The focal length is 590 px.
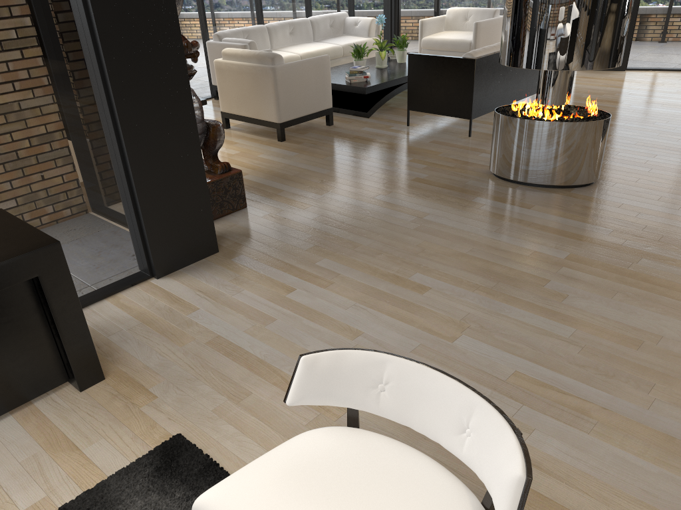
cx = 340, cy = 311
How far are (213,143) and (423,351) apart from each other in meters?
2.44

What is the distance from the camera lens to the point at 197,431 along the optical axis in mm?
2514

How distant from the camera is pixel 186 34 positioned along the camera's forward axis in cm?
766

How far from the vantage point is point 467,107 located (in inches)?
233

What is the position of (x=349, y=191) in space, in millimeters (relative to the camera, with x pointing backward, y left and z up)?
(-4872, -75, 994)

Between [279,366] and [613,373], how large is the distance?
1571 mm

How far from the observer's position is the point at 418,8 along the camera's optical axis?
10.2m

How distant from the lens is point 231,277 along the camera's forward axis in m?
3.68

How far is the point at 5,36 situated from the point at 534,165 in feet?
12.0

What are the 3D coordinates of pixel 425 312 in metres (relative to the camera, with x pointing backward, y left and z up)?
(-3.24, -0.47, -0.01)

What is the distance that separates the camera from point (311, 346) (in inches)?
119

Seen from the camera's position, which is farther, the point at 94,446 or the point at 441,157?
the point at 441,157

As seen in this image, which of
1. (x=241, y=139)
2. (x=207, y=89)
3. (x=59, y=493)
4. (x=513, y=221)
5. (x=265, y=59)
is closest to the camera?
(x=59, y=493)

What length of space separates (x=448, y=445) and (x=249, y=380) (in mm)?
1330

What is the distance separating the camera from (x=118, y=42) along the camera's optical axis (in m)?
3.05

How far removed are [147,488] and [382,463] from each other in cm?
102

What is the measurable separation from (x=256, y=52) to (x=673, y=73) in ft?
19.6

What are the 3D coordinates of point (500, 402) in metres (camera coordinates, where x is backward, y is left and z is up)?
(-2.58, -0.70, -0.40)

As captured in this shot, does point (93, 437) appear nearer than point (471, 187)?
Yes

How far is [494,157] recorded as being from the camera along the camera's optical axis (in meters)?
4.91

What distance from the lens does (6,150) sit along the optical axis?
292 centimetres

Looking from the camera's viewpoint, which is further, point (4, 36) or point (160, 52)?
point (160, 52)

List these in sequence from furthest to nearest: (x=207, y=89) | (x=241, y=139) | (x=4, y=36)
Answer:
(x=207, y=89)
(x=241, y=139)
(x=4, y=36)
